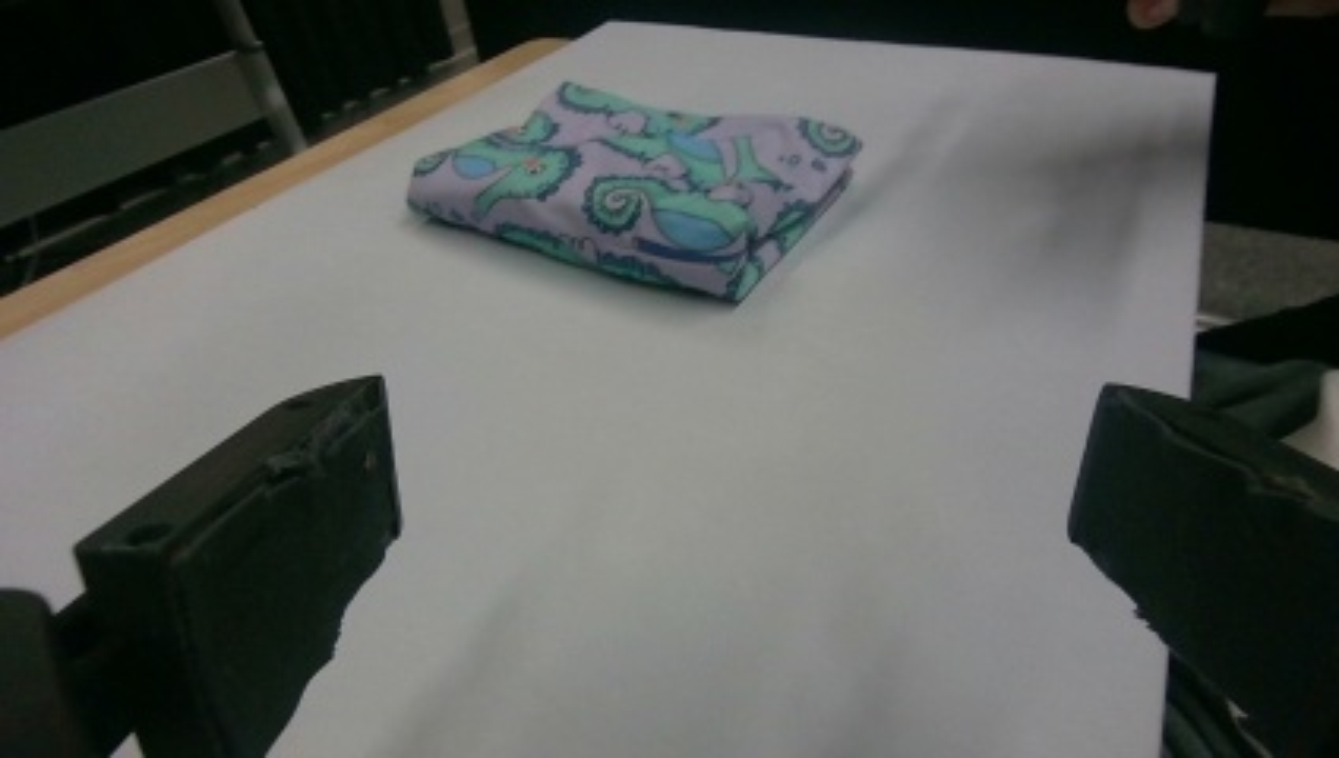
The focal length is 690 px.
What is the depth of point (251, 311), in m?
0.344
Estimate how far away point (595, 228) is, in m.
0.316
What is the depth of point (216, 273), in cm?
37.6
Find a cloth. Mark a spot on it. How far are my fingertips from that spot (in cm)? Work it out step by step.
Where the fingertips would meet: at (728, 425), depth: about 11.4 cm
Cloth: at (633, 184), depth: about 32.2 cm
Ahead = object depth - fingertip depth = 32.2 - 11.4 = 20.8 cm
Right of the fingertips: about -2.7 cm
Down from the fingertips: about -9.9 cm
Straight-line distance = sqrt(ahead^2 + right^2 + down^2) = sqrt(20.8^2 + (-2.7)^2 + (-9.9)^2) = 23.2 cm
